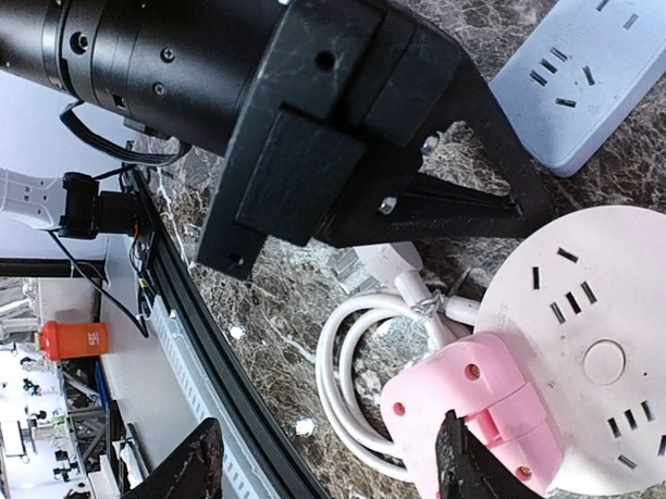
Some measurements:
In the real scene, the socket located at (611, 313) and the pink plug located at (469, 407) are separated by 5.3 cm, point to point.
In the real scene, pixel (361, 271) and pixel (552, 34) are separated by 15.1 cm, point to point.
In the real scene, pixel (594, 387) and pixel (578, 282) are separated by 3.4 cm, point to point.
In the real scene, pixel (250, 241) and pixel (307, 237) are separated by 1.2 cm, point to point.
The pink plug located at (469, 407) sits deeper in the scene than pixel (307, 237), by 3.3 cm.
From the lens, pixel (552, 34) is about 10.5 cm away.
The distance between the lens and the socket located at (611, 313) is 9.1 cm.
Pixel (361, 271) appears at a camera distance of 20.6 cm.
